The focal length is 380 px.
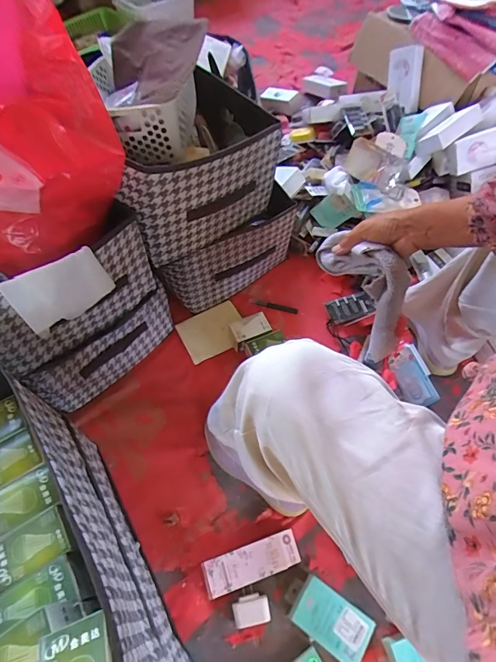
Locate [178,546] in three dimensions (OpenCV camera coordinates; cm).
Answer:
(-11.8, 36.4, 64.3)

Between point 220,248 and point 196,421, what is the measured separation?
34.4cm

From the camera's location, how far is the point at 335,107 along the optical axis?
3.442 feet

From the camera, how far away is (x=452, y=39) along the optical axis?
93.7cm

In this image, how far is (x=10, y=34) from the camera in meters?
0.462

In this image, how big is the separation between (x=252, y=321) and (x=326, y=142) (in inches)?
23.02

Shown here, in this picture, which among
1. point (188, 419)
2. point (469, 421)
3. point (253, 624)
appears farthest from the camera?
point (188, 419)

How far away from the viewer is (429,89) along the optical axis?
1026 millimetres

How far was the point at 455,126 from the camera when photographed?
2.873ft

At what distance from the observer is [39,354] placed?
598mm

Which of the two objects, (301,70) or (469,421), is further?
(301,70)

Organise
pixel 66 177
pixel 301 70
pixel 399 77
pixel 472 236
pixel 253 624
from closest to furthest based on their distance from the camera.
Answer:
pixel 472 236, pixel 66 177, pixel 253 624, pixel 399 77, pixel 301 70

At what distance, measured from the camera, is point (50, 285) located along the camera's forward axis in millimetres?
499

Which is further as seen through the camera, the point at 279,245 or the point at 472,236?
the point at 279,245

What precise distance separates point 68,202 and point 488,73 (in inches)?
40.22

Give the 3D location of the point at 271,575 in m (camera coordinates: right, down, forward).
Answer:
(0.036, 0.386, 0.599)

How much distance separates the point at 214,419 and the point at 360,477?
0.316m

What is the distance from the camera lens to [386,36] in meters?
1.157

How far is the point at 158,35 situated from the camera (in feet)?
2.129

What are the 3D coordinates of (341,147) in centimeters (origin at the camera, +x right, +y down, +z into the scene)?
(24.7, -48.5, 100.5)

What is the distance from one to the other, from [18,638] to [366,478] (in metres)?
0.335

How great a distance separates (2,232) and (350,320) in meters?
0.665

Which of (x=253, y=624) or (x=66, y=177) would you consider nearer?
(x=66, y=177)
